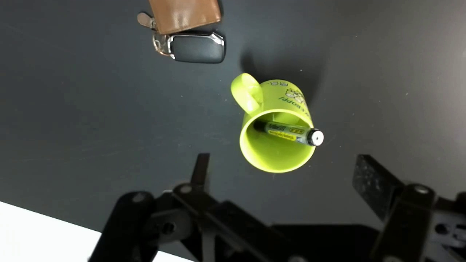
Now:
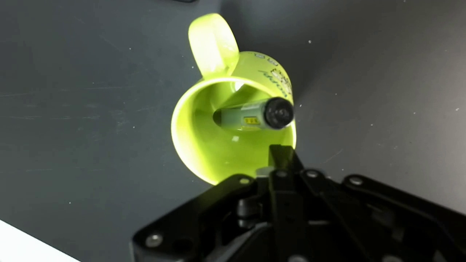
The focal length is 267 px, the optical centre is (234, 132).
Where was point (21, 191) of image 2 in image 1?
[112, 206]
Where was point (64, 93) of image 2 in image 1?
[139, 132]
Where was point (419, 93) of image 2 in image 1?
[380, 89]
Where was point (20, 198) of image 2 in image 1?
[111, 211]
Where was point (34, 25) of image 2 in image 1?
[114, 93]
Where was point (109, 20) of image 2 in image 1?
[165, 81]
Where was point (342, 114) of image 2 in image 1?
[332, 111]
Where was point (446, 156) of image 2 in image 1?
[409, 125]
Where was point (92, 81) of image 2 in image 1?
[158, 121]
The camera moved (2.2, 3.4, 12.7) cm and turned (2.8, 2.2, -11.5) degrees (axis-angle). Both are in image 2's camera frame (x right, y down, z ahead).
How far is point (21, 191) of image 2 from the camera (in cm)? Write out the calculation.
Same point in image 1: (112, 206)
Lens distortion: small
With the camera's turn undone = (112, 206) rotated by (-2.8, -2.2, 11.5) degrees = (84, 194)
Shift in x = 84 − 21 = 63 px
Pixels from centre = 84 − 234 = -150 px
Depth = (focal length × move right − pixels from centre × move ahead) ÷ shift = (267 × 2.2 − (-150) × 12.7) ÷ 63 = (587.4 − (-1905)) ÷ 63 = 2492.4 ÷ 63 = 39.6 cm
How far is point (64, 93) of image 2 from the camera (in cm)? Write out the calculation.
Same point in image 1: (139, 132)
Lens distortion: small
With the camera's turn undone = (139, 132) rotated by (-2.8, -2.2, 11.5) degrees = (128, 125)
Shift in x = 128 − 64 = 64 px
Pixels from centre = 128 − 234 = -106 px
Depth = (focal length × move right − pixels from centre × move ahead) ÷ shift = (267 × 2.2 − (-106) × 12.7) ÷ 64 = (587.4 − (-1346.2)) ÷ 64 = 1933.6 ÷ 64 = 30.2 cm
